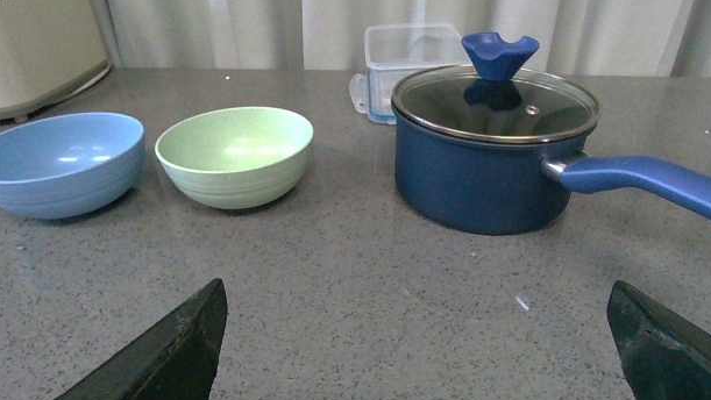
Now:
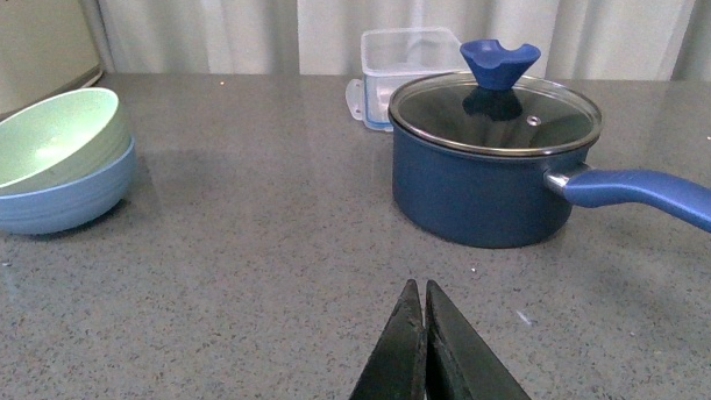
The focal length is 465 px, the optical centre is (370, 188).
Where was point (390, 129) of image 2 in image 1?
[393, 122]
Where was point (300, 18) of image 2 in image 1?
[305, 13]
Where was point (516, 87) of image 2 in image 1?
[516, 80]
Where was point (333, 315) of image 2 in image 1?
[337, 296]
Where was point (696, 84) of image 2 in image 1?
[695, 80]
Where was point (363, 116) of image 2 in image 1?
[367, 109]
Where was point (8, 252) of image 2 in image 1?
[23, 237]
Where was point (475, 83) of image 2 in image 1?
[476, 75]
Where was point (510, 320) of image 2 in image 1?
[508, 301]
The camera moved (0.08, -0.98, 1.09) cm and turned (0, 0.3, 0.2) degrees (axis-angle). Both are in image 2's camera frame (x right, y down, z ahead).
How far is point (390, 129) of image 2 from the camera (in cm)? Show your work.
Same point in image 1: (393, 122)
Lens distortion: small
With the camera's turn undone = (393, 122) rotated by (0, -0.3, -0.2) degrees = (390, 122)
Shift in y = 122 - 129 = -7 px, too small to triangulate
Depth ≈ 54.2 cm
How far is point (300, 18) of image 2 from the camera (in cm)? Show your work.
Same point in image 1: (305, 13)
Lens distortion: small
With the camera's turn undone = (305, 13) rotated by (0, -0.3, -0.2) degrees = (302, 13)
Shift in y = 13 - 18 = -5 px, too small to triangulate
Depth ≈ 69.4 cm
